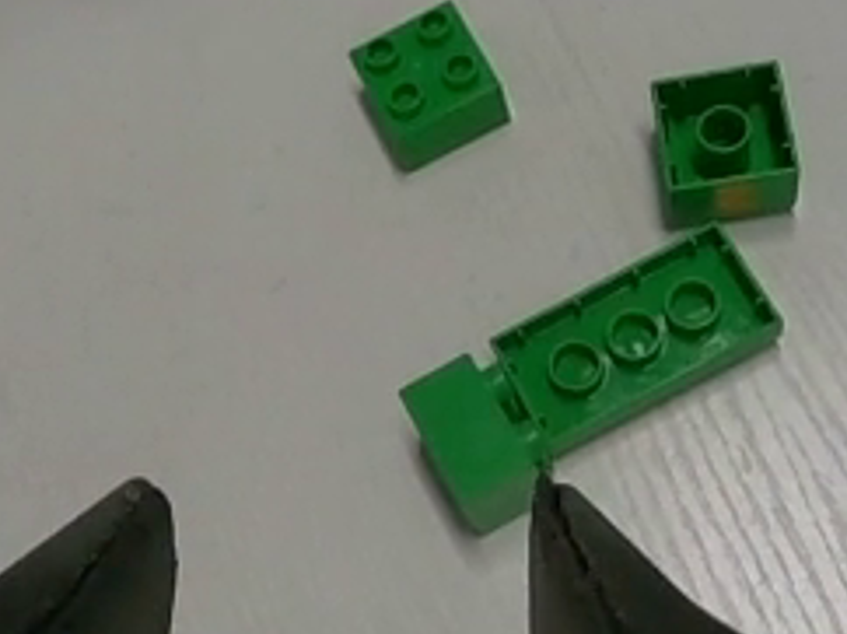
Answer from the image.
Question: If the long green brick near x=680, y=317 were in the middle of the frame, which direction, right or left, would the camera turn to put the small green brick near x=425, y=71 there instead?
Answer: Left

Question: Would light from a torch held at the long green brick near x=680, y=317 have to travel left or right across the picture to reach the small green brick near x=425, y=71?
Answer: Left

